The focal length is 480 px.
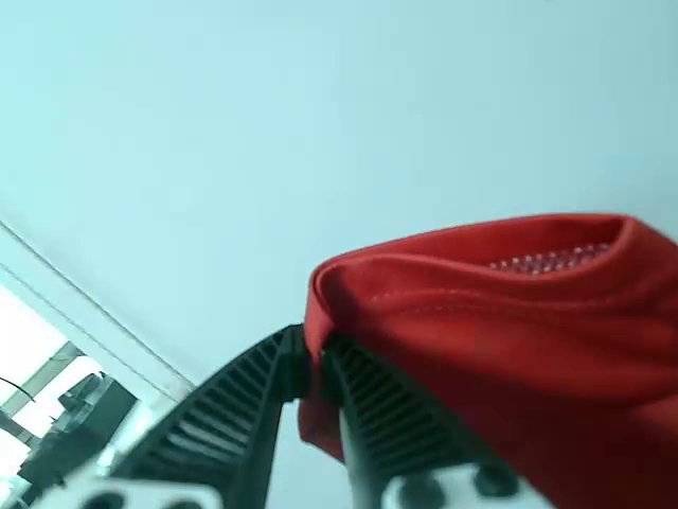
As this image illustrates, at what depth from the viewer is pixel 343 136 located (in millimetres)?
405

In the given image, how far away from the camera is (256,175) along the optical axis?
423 millimetres

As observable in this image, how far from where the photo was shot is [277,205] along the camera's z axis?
1.417 feet

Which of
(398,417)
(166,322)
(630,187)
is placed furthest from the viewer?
(166,322)

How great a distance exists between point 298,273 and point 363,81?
7.18 inches

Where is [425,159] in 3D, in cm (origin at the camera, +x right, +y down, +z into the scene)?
(7.6, -8.3, 41.0)

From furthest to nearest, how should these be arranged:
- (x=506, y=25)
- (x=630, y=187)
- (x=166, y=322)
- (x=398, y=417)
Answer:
1. (x=166, y=322)
2. (x=630, y=187)
3. (x=506, y=25)
4. (x=398, y=417)

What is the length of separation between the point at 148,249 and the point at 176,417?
1.314 ft

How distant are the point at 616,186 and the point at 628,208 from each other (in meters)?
0.03

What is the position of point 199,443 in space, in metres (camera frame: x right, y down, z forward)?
(-0.025, 0.034, 0.087)

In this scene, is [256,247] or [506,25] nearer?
[506,25]

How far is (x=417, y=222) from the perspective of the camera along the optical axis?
0.43 metres

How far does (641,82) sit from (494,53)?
0.400ft

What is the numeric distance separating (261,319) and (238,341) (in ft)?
0.12

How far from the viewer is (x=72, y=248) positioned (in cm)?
47.9

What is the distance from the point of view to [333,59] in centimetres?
38.5

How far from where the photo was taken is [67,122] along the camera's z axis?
426 millimetres

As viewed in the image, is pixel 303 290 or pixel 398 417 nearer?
pixel 398 417

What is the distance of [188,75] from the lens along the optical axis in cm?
39.7

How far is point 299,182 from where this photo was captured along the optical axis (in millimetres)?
422

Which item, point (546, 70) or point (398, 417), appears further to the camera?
point (546, 70)

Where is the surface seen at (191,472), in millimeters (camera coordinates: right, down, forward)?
(-24, 36, 80)

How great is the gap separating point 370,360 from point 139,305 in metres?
0.43
